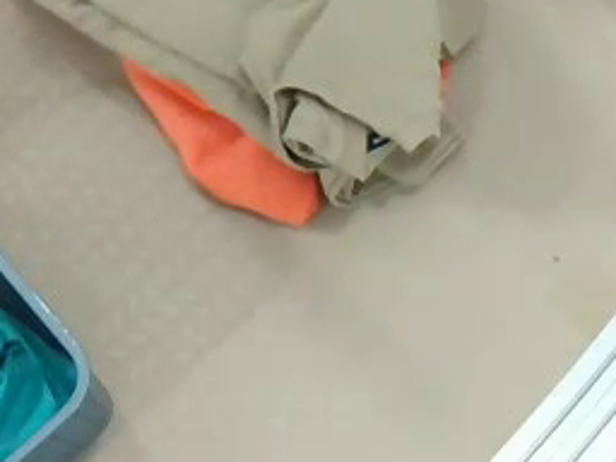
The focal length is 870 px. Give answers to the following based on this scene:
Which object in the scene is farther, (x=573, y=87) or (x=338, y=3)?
(x=573, y=87)

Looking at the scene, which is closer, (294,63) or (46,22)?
(294,63)

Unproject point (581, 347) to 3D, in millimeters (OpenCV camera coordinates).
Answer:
(171, 72, 522)

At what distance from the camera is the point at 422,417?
0.51 m

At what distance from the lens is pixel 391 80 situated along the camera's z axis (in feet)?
1.53

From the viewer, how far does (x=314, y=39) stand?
44.6 centimetres

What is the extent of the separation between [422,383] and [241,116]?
19.0cm

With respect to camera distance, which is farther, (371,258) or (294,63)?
(371,258)

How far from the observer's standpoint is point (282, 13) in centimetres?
46.4

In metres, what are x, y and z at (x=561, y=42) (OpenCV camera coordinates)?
(0.181, -0.131, 0.586)

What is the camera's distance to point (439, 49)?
0.51 m

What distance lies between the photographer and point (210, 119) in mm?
527

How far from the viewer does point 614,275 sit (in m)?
0.54

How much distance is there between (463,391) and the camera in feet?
1.68

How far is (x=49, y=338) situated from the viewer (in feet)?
1.64

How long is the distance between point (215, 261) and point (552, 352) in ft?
0.71

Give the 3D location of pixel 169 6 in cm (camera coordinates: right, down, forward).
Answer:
(-8.1, -13.5, 50.3)

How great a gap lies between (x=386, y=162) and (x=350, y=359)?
12.5 centimetres

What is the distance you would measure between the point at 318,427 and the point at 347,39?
0.22 meters

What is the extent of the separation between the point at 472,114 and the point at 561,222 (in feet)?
0.30

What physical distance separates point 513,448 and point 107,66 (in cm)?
41.3
